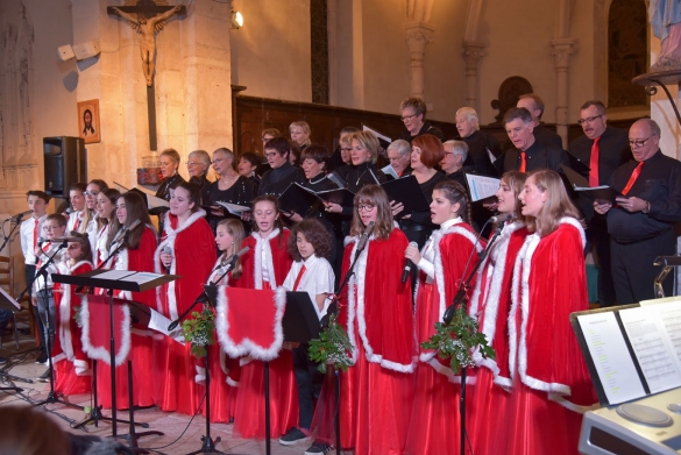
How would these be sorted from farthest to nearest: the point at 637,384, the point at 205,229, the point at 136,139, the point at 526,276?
the point at 136,139 > the point at 205,229 > the point at 526,276 > the point at 637,384

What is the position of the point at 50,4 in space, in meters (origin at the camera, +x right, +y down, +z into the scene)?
(-4.16, -3.21, 10.19)

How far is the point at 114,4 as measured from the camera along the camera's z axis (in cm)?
873

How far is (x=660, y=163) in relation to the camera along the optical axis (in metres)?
4.59

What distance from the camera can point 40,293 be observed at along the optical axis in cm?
699

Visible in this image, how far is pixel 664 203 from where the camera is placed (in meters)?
4.45

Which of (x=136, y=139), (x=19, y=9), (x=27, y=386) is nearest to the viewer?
(x=27, y=386)

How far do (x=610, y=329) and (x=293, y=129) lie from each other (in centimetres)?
505

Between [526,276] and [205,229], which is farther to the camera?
[205,229]

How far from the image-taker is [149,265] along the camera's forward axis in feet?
18.4

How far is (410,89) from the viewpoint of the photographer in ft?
43.8

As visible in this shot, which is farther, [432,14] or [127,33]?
[432,14]

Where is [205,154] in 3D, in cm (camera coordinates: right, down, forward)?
(-130, -70, 679)

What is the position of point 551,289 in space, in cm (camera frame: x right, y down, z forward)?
(100, 29, 336)

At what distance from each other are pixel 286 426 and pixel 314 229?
1.41 metres

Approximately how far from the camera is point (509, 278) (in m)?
3.71

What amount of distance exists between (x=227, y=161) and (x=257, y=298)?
2556mm

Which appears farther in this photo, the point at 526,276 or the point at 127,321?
the point at 127,321

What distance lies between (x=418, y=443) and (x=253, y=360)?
1318mm

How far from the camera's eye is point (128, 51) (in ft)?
28.6

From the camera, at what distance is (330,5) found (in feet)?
40.1

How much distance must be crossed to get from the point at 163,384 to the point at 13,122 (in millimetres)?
7143

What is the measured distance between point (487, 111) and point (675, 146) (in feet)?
33.4
